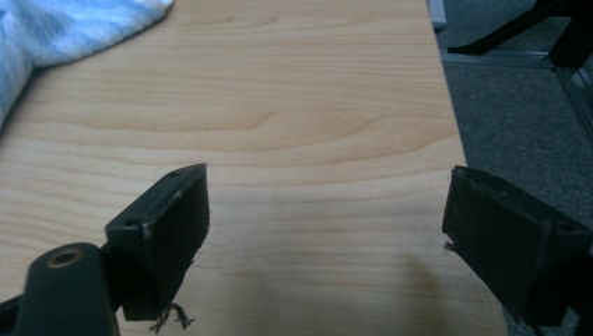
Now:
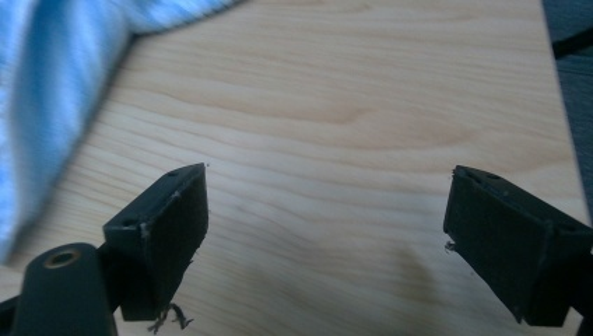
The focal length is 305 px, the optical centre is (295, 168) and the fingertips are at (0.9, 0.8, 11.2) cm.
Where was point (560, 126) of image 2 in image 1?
[445, 106]
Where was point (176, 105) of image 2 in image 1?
[85, 132]
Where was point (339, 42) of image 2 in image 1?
[248, 54]
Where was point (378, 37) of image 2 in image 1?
[284, 45]
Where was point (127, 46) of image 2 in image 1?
[29, 79]
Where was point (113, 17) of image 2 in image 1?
[6, 50]
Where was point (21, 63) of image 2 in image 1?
out of view
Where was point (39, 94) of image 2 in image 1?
out of view
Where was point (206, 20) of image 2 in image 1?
[116, 46]
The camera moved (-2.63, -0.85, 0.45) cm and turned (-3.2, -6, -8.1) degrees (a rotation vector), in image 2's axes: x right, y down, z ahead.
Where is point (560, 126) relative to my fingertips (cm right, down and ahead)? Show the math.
In image 1: (445, 106)
Lens distortion: small
Corrected for the turn = (445, 106) rotated by (3.2, 6, 8.1) degrees = (498, 110)
Shift in x = 498 − 560 = -62 px
Pixels from centre = 498 − 295 = 203 px
Depth = (focal length × move right − pixels from centre × move ahead) / shift = (305 × (-2.63) − 203 × 0.45) / (-62) = (-802.15 − 91.35) / (-62) = -893.5 / (-62) = 14.4 cm
Right of the camera ≈ 12.7 cm
Down from the camera ≈ -2.0 cm
From the fingertips = (right, down, depth) − fingertips = (12.7, -2.0, 14.4) − (0.9, 0.8, 11.2) = (11.8, -2.8, 3.2) cm
Between the fingers? no
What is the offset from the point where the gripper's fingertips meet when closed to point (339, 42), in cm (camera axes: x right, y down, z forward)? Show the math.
In image 1: (248, 54)
Lens distortion: small
Corrected for the turn = (248, 54) rotated by (3.2, 6, 8.1) degrees = (297, 32)
Shift in x = 297 − 339 = -42 px
Pixels from centre = 297 − 295 = 2 px
Depth = (focal length × move right − pixels from centre × move ahead) / shift = (305 × (-2.63) − 2 × 0.45) / (-42) = (-802.15 − 0.9) / (-42) = -803.05 / (-42) = 19.1 cm
Right of the camera = (x − centre x) × depth / focal length = (339 − 295) × 19.1 / 305 = 2.8 cm
Down from the camera = (y − centre y) × depth / focal length = (42 − 168) × 19.1 / 305 = -7.9 cm
From the fingertips = (right, down, depth) − fingertips = (2.8, -7.9, 19.1) − (0.9, 0.8, 11.2) = (1.9, -8.7, 7.9) cm
Between the fingers? no
